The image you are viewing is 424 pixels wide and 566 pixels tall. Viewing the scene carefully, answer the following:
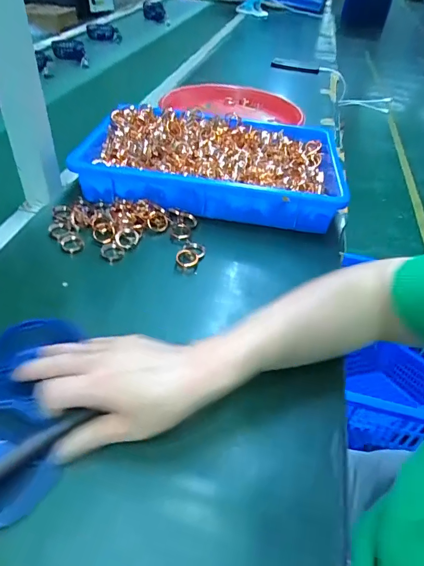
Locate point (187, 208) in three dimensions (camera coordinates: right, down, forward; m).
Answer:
(-0.034, -0.101, 0.535)

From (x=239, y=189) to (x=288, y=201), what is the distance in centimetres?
6.5

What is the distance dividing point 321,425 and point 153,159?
43.3 cm

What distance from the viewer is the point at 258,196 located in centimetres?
50.0

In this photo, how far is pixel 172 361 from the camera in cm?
29.9

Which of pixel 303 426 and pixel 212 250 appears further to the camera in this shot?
pixel 212 250

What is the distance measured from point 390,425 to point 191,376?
666 mm

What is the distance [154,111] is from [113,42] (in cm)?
69.5

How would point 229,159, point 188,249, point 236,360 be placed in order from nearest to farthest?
point 236,360 → point 188,249 → point 229,159

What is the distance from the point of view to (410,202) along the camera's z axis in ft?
6.86

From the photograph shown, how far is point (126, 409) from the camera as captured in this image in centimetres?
28.7

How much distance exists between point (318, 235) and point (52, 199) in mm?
367

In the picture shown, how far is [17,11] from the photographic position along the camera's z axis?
398mm

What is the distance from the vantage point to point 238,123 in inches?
25.38

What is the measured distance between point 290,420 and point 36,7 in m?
1.32

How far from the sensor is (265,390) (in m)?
0.33

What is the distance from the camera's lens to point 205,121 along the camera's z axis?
62.3 centimetres

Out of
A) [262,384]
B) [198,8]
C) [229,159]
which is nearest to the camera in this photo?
[262,384]

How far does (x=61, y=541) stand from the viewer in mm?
246

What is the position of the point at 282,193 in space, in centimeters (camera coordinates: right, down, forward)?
(8.8, -11.2, 49.3)

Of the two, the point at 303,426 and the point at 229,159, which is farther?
the point at 229,159

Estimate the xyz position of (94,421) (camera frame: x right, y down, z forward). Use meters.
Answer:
(-0.086, 0.102, 0.288)

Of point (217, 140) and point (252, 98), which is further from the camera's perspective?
point (252, 98)
